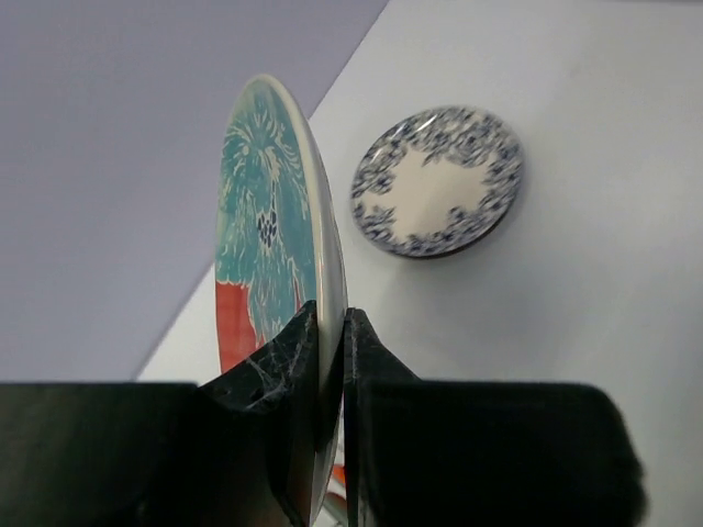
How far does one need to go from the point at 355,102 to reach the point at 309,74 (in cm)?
8.8

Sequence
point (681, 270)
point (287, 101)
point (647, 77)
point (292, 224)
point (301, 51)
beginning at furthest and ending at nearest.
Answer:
point (301, 51)
point (647, 77)
point (681, 270)
point (292, 224)
point (287, 101)

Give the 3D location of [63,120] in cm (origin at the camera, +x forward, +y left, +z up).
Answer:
(47.3, 31.9, 16.3)

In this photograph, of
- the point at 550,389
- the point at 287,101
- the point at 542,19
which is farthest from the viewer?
the point at 542,19

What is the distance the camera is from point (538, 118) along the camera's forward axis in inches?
21.40

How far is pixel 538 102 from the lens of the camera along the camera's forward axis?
1.811 feet

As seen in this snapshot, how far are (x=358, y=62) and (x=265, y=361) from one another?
0.736 meters

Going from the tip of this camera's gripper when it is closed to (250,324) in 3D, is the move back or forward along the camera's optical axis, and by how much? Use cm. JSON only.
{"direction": "forward", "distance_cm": 10.5}

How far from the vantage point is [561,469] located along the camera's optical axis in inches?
1.20

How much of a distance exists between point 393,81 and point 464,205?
276 mm

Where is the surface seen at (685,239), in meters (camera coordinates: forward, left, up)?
(0.425, -0.333, 0.028)

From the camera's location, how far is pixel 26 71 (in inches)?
17.05

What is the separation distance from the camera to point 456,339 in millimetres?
488

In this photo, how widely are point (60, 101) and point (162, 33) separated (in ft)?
0.464

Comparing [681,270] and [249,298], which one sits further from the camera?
[681,270]

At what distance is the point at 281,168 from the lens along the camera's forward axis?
19.2cm

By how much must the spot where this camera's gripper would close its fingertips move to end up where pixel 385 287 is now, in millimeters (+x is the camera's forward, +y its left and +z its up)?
(400, -49, -8)

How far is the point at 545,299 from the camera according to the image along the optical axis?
0.462 meters

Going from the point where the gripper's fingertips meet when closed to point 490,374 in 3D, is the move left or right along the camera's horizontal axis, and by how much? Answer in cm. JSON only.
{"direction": "right", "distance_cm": 15.4}

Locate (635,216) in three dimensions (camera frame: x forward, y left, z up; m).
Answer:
(0.452, -0.301, 0.054)

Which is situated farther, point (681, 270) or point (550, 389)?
point (681, 270)

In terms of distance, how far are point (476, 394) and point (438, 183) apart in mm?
537

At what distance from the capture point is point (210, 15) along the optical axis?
54.3 cm

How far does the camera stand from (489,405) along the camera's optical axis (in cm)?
3.3

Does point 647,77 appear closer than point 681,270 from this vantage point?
No

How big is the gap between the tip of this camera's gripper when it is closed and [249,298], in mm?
119

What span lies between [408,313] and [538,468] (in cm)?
49.8
